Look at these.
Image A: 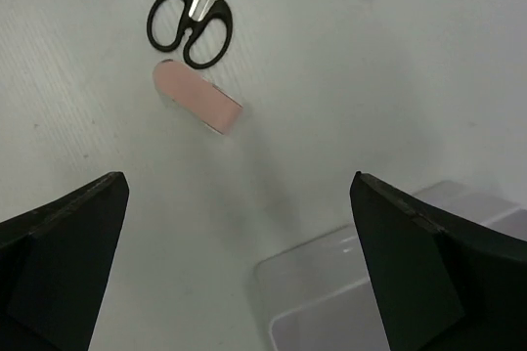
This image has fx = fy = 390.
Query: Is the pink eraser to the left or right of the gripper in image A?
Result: left
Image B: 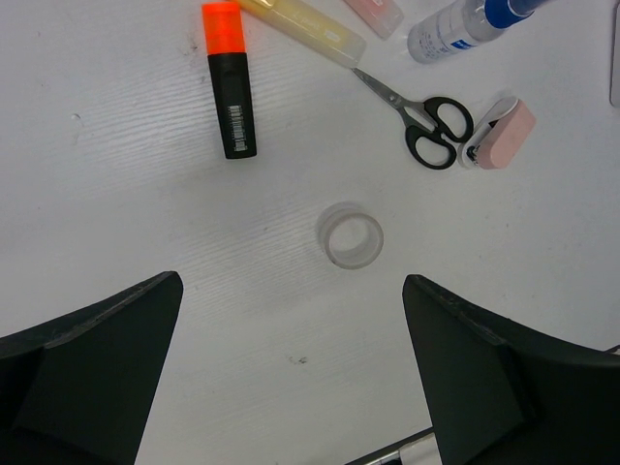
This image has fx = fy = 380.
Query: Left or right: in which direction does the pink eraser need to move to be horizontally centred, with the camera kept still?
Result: left
